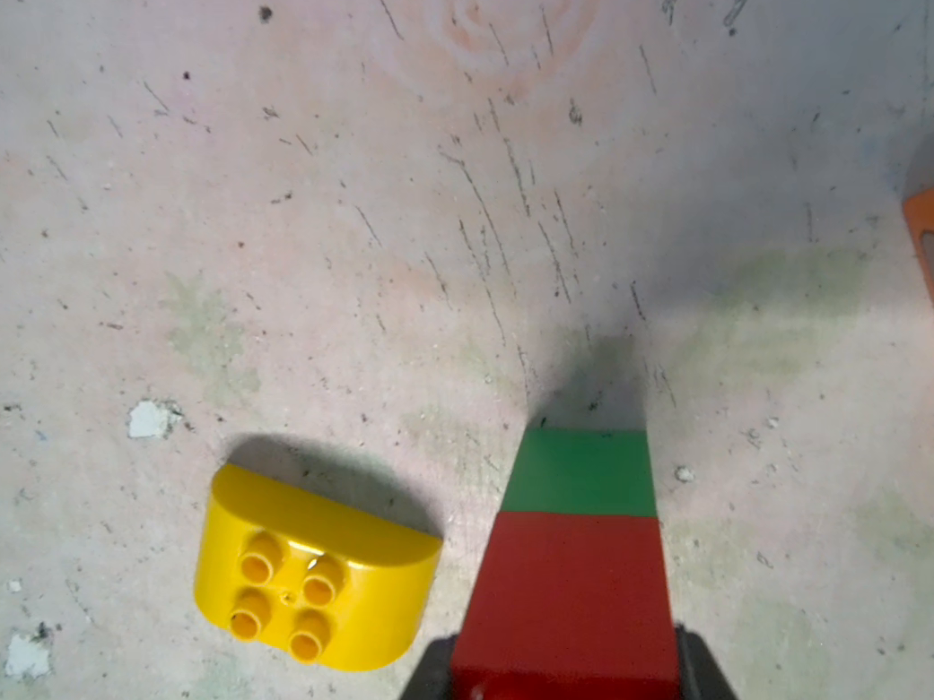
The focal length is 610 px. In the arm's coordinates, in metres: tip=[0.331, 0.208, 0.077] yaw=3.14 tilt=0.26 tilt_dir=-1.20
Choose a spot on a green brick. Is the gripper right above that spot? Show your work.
Green brick: at (581, 485)
Going straight down, the gripper lands at: (554, 661)
Offset right in the image ≈ 0.003 m
Offset up in the image ≈ 0.010 m
Image right, in the arm's axes = (cos(yaw), sin(yaw)) = (cos(3.14), sin(3.14)) = (-1.000, 0.002)
Image up, in the arm's axes = (-sin(yaw), cos(yaw)) = (-0.002, -1.000)
Move = offset right × image right + offset up × image up = 0.003 × (-1.000, 0.002) + 0.010 × (-0.002, -1.000) = (-0.003, -0.010) m
New position = tip + move = (0.331, 0.208) + (-0.003, -0.010) = (0.328, 0.198) m
Distance to move = √((-0.003)² + (-0.010)²) = 0.010 m
Lined up (within 0.02 m)? 0.010 < 0.02, so yes
